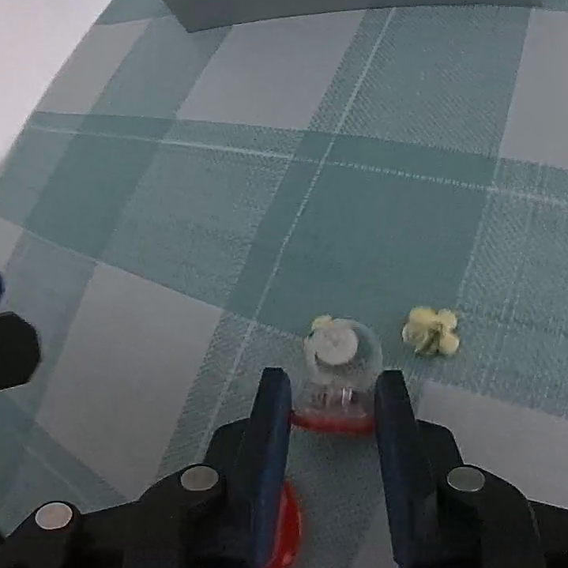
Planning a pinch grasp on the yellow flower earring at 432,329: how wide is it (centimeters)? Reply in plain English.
The yellow flower earring at 432,329 measures 1.5 cm across.

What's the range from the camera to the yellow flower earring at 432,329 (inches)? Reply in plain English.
The estimated depth of the yellow flower earring at 432,329 from the camera is 4.9 in.

